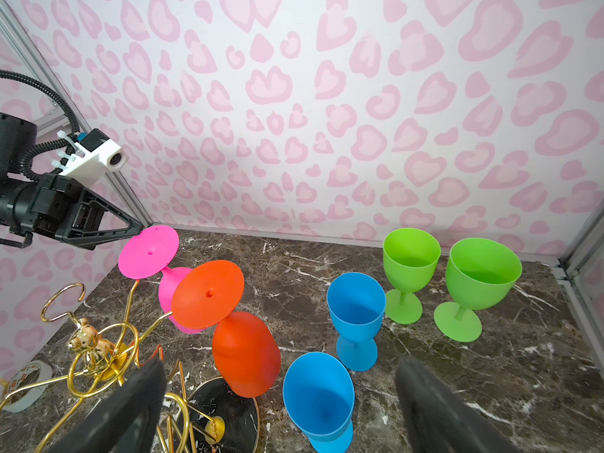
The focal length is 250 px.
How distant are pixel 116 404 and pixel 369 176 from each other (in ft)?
1.880

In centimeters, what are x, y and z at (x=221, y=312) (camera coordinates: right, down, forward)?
(-7.5, 7.5, 22.8)

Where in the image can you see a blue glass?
(319, 395)

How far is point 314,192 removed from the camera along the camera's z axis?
2.124 ft

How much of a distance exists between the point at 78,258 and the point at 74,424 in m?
0.449

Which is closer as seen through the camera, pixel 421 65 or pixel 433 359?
pixel 421 65

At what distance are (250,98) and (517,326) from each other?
0.647 metres

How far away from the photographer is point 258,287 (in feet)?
2.038

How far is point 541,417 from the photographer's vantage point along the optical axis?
15.52 inches

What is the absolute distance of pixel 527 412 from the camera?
0.400m

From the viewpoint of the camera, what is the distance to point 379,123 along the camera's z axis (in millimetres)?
505

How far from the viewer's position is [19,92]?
0.561 m

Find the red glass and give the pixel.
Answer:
(246, 355)

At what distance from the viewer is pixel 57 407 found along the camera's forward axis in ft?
1.573

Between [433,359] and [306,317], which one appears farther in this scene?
[306,317]

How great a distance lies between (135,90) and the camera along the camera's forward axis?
585 millimetres

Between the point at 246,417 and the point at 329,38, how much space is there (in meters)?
0.618

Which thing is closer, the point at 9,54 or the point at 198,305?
the point at 198,305

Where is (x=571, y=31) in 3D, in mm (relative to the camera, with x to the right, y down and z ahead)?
(353, -242, 372)

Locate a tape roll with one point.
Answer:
(22, 386)
